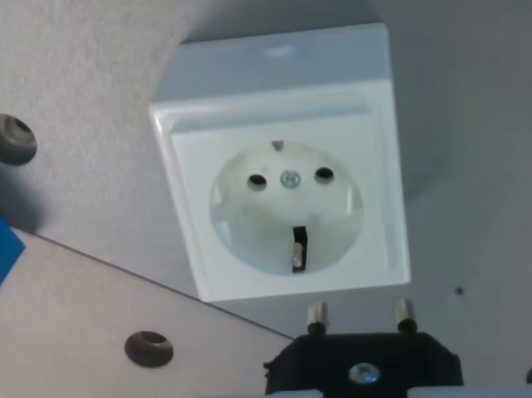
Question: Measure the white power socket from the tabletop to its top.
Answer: About 0.052 metres

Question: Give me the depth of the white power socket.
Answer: About 0.200 metres

